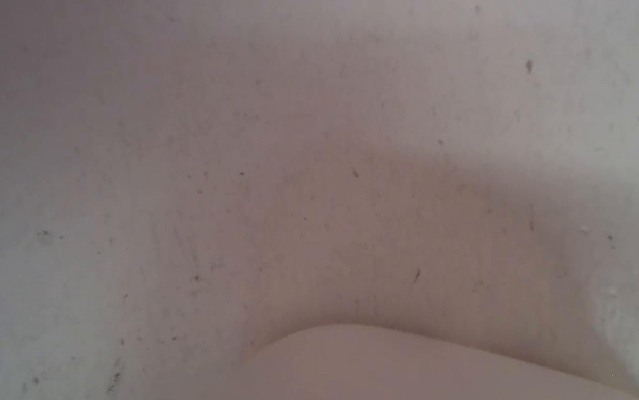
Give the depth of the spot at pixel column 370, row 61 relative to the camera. 0.084 m
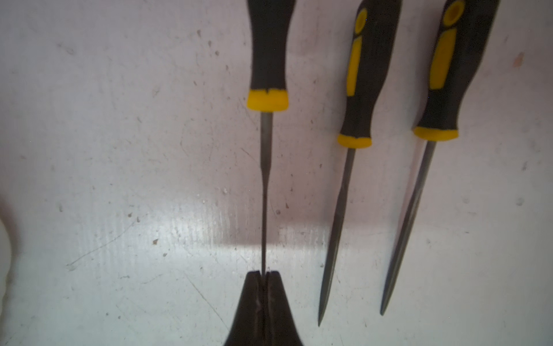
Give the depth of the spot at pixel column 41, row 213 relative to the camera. 0.111 m
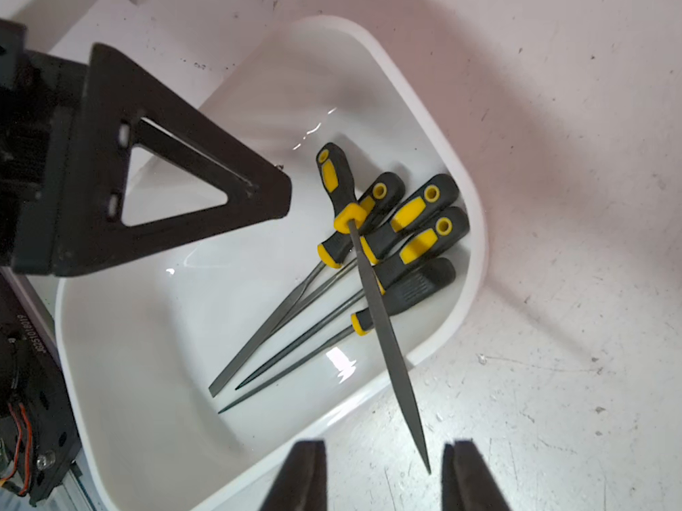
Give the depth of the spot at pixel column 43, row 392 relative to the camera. 0.385 m
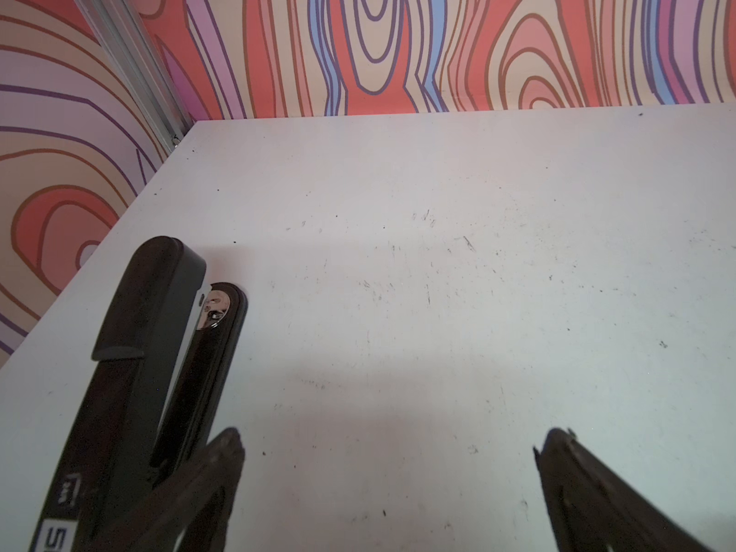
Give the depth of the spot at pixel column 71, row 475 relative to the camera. 0.129 m
